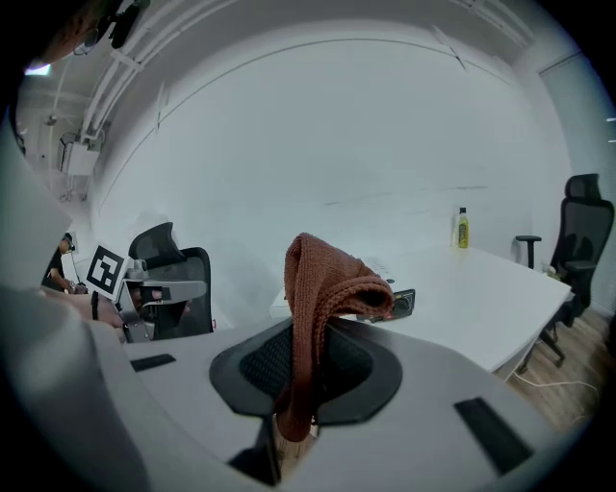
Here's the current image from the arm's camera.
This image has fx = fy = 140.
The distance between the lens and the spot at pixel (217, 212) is 75.9 cm.
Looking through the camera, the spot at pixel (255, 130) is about 63.1 cm away.
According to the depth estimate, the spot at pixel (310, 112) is 57.8 cm from the camera.
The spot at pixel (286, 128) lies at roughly 61.1 cm from the camera.
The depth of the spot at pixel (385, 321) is 29.5 cm.
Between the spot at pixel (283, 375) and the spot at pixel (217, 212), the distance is 90.7 cm.
